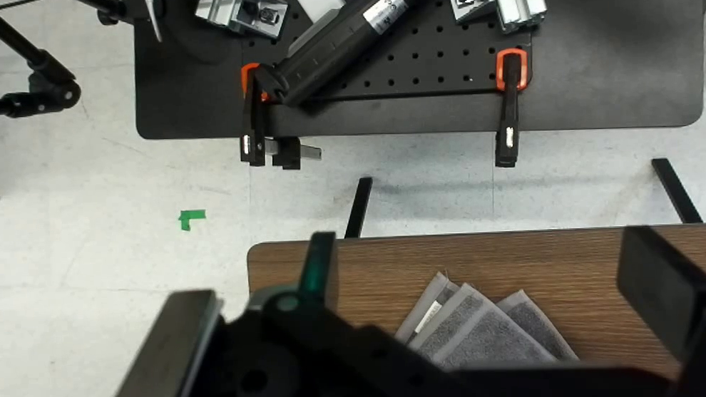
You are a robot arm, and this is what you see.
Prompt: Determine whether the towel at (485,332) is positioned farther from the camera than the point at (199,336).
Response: yes

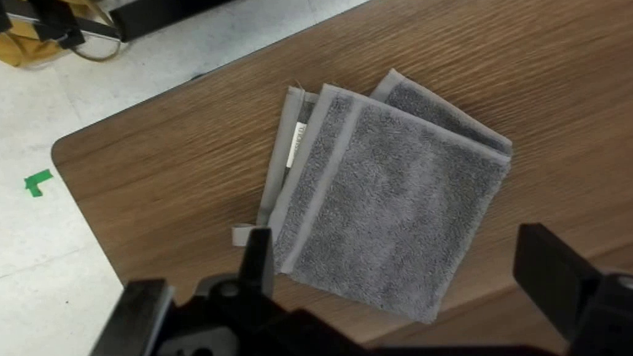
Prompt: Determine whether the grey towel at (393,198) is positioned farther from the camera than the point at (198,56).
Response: no

